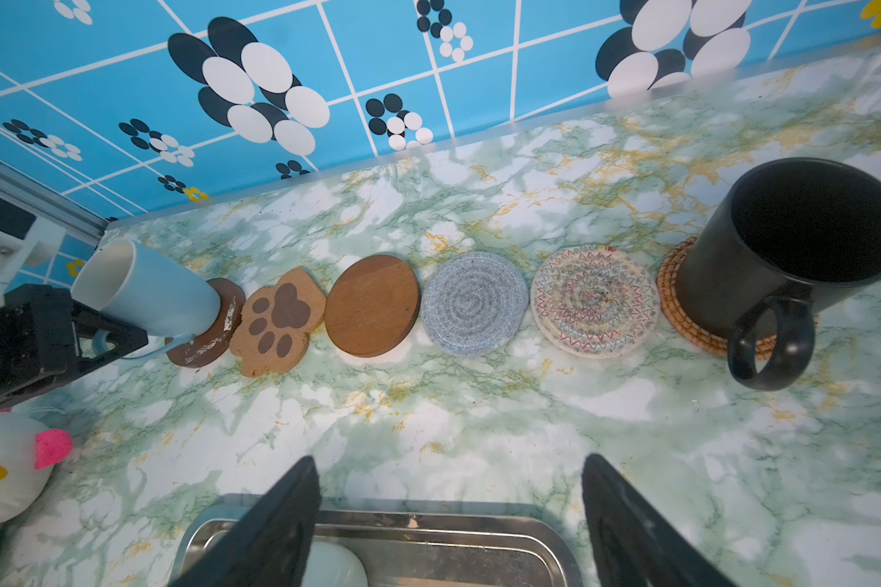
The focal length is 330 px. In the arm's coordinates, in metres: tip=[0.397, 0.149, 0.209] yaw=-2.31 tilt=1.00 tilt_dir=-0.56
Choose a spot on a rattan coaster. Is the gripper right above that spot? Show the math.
Rattan coaster: at (708, 341)
Where the gripper would land: (505, 481)
Offset right in the image ≈ 0.167 m
Offset up in the image ≈ 0.093 m
Image right, in the arm's axes = (cos(yaw), sin(yaw)) = (cos(-2.31), sin(-2.31)) = (-0.674, -0.739)
Image up, in the arm's axes = (-sin(yaw), cos(yaw)) = (0.739, -0.674)
Move = offset right × image right + offset up × image up = 0.167 × (-0.674, -0.739) + 0.093 × (0.739, -0.674) = (-0.044, -0.186) m
Target = tip + move = (0.397, 0.149) + (-0.044, -0.186) = (0.353, -0.037) m
Length of the move = √((-0.044)² + (-0.186)²) = 0.191 m
Lined up (within 0.02 m)? 0.191 ≥ 0.02, so no
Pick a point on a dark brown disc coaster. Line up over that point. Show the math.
Dark brown disc coaster: at (196, 353)
Where the gripper would land: (505, 481)
Offset right in the image ≈ -0.357 m
Offset up in the image ≈ 0.122 m
Image right, in the arm's axes = (cos(yaw), sin(yaw)) = (cos(-2.31), sin(-2.31)) = (-0.674, -0.739)
Image up, in the arm's axes = (-sin(yaw), cos(yaw)) = (0.739, -0.674)
Move = offset right × image right + offset up × image up = -0.357 × (-0.674, -0.739) + 0.122 × (0.739, -0.674) = (0.331, 0.182) m
Target = tip + move = (0.397, 0.149) + (0.331, 0.182) = (0.728, 0.331) m
Length of the move = √(0.331² + 0.182²) = 0.378 m
Lined up to begin with (within 0.02 m)? 0.378 ≥ 0.02, so no
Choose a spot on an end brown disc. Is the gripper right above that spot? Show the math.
End brown disc: at (372, 308)
Where the gripper would land: (505, 481)
Offset right in the image ≈ -0.127 m
Offset up in the image ≈ 0.150 m
Image right, in the arm's axes = (cos(yaw), sin(yaw)) = (cos(-2.31), sin(-2.31)) = (-0.674, -0.739)
Image up, in the arm's axes = (-sin(yaw), cos(yaw)) = (0.739, -0.674)
Move = offset right × image right + offset up × image up = -0.127 × (-0.674, -0.739) + 0.150 × (0.739, -0.674) = (0.196, -0.007) m
Target = tip + move = (0.397, 0.149) + (0.196, -0.007) = (0.593, 0.142) m
Length of the move = √(0.196² + (-0.007)²) = 0.196 m
Lined up (within 0.02 m)? 0.196 ≥ 0.02, so no
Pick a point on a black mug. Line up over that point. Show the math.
Black mug: at (793, 245)
Where the gripper would land: (505, 481)
Offset right in the image ≈ 0.225 m
Offset up in the image ≈ 0.143 m
Image right, in the arm's axes = (cos(yaw), sin(yaw)) = (cos(-2.31), sin(-2.31)) = (-0.674, -0.739)
Image up, in the arm's axes = (-sin(yaw), cos(yaw)) = (0.739, -0.674)
Move = offset right × image right + offset up × image up = 0.225 × (-0.674, -0.739) + 0.143 × (0.739, -0.674) = (-0.046, -0.263) m
Target = tip + move = (0.397, 0.149) + (-0.046, -0.263) = (0.351, -0.114) m
Length of the move = √((-0.046)² + (-0.263)²) = 0.267 m
Lined up to begin with (within 0.02 m)? 0.267 ≥ 0.02, so no
